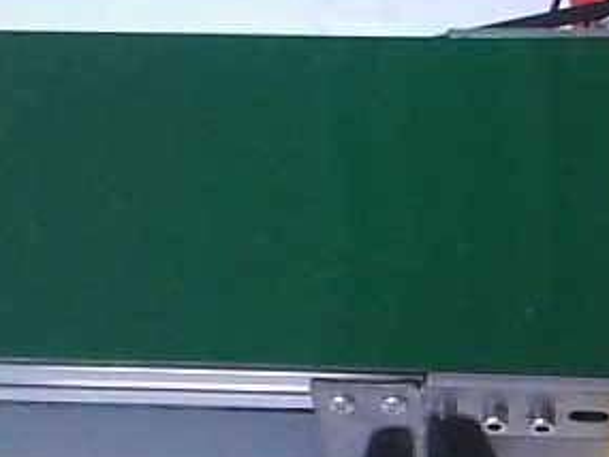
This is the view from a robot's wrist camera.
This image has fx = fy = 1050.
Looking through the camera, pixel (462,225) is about 338 mm away.
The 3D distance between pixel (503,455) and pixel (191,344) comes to 119 mm.
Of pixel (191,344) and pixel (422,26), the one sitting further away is pixel (422,26).
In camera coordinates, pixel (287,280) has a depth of 333 mm.
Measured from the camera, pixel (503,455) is 363 mm away.
